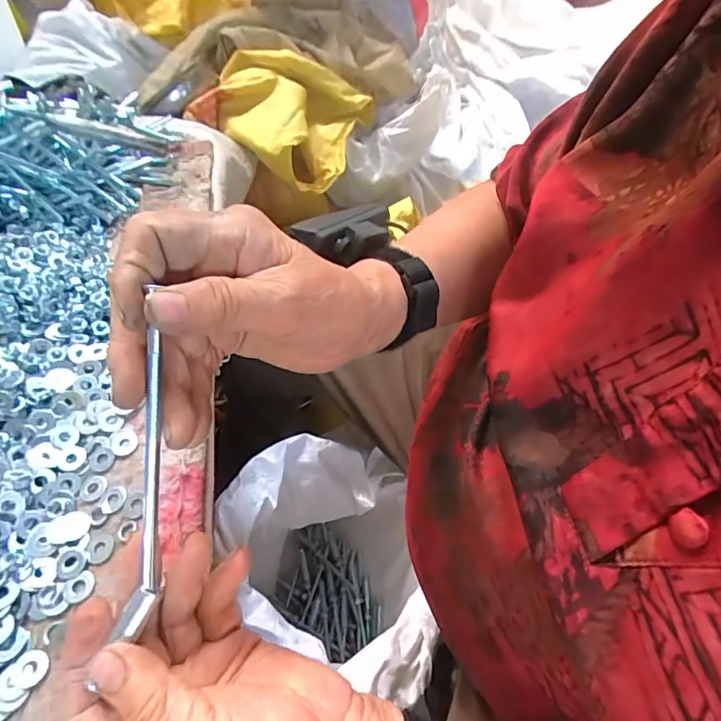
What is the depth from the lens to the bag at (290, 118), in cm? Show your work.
Opposite edges: (220, 76), (346, 150)
Physical span across the view ≈ 19.4 cm
Span in pixels = √((346 - 220)² + (150 - 76)²) = 146 px
Focal length ≈ 480 px
Depth = focal length · physical span / span in pixels = 480 · 19.4 / 146 = 63.8 cm
